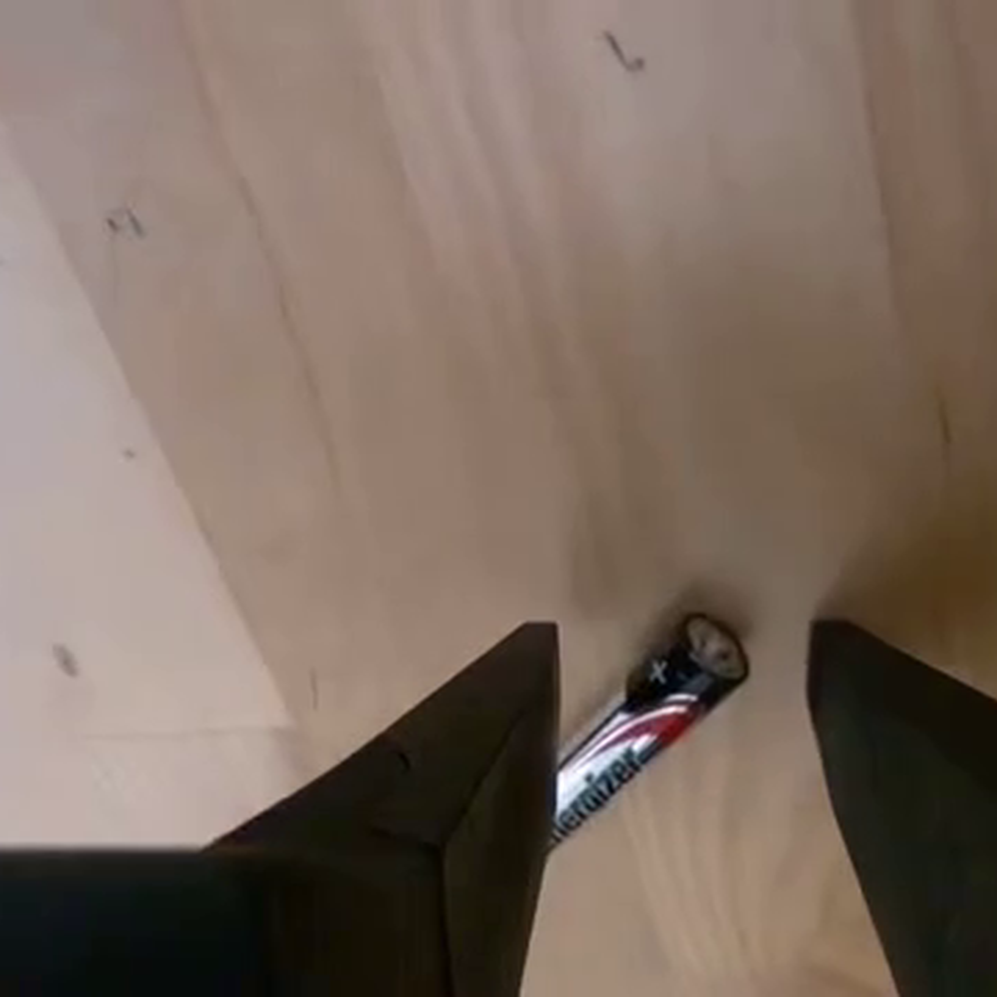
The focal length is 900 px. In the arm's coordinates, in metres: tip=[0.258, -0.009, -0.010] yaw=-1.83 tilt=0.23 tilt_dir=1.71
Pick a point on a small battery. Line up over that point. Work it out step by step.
Small battery: at (688, 677)
Where the gripper would land: (707, 664)
Error right in the image ≈ -0.001 m
Error up in the image ≈ 0.002 m
Image right, in the arm's axes = (cos(yaw), sin(yaw)) = (cos(-1.83), sin(-1.83)) = (-0.256, -0.967)
Image up, in the arm's axes = (-sin(yaw), cos(yaw)) = (0.967, -0.256)
Move = error right · image right + error up · image up = -0.001 · (-0.256, -0.967) + 0.002 · (0.967, -0.256) = (0.002, 0.000) m
New position = tip + move = (0.258, -0.009) + (0.002, 0.000) = (0.260, -0.009) m
Distance to move = √(0.002² + 0.000²) = 0.002 m
Lined up already (within 0.02 m)? 0.002 < 0.02, so yes
